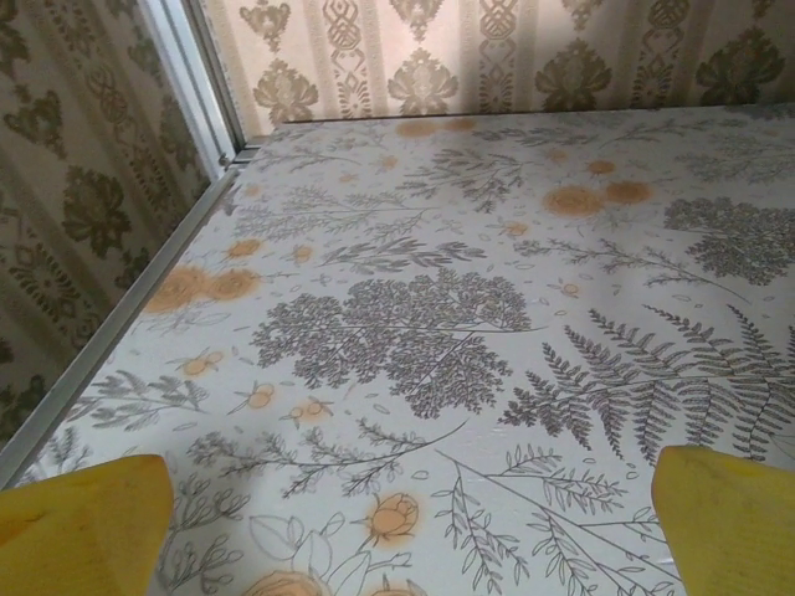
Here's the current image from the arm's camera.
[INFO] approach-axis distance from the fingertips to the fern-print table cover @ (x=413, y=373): 14 cm.
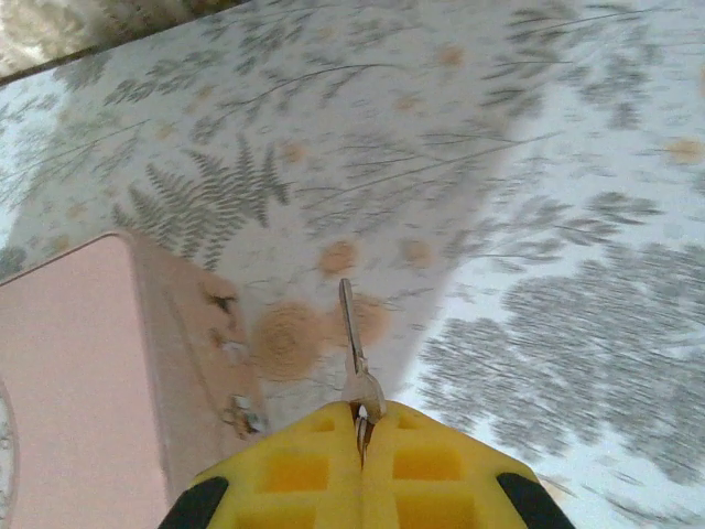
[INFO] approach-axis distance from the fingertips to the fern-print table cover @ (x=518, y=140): 18 cm.
